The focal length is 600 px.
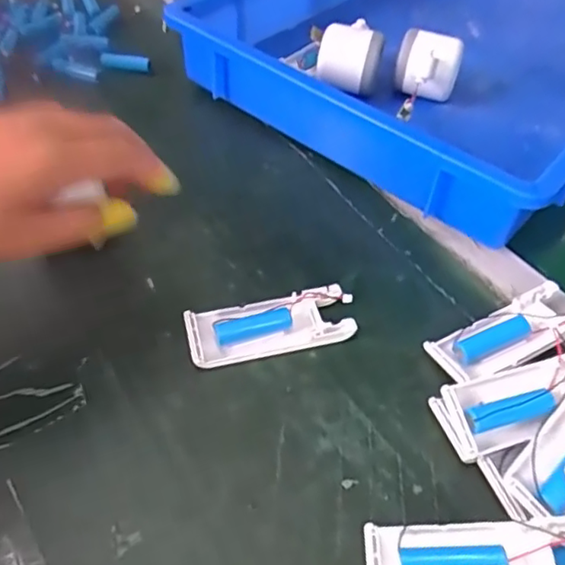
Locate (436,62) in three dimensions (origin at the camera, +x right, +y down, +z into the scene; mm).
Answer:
(135, -193, 512)

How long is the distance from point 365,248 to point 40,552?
0.905 feet

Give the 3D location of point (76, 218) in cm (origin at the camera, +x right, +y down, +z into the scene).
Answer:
(-10.7, -3.4, 31.0)

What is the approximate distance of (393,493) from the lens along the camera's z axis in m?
0.336

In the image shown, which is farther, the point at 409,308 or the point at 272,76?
the point at 272,76

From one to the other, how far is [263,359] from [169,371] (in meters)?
0.058

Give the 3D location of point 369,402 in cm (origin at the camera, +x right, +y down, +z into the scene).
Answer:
(5.2, 7.1, 36.9)

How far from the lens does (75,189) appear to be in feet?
0.991

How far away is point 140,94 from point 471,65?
33.6 cm

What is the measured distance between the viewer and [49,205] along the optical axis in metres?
0.295

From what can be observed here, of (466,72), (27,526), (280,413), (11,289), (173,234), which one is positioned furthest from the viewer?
(466,72)

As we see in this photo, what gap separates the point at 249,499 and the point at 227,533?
0.066 feet

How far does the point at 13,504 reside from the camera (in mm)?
319

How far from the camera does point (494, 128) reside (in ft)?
1.780

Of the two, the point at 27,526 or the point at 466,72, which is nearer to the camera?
the point at 27,526

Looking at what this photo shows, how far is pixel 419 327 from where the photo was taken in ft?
1.314

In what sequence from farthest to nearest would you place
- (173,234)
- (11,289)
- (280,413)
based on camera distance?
(173,234) > (11,289) > (280,413)

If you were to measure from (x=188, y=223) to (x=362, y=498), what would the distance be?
23.4cm

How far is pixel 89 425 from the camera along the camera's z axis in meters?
0.351

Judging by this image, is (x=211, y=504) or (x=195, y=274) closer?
(x=211, y=504)

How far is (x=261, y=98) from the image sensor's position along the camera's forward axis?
52.4 centimetres

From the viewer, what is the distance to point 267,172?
49.6 cm

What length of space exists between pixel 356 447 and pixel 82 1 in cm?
57.4
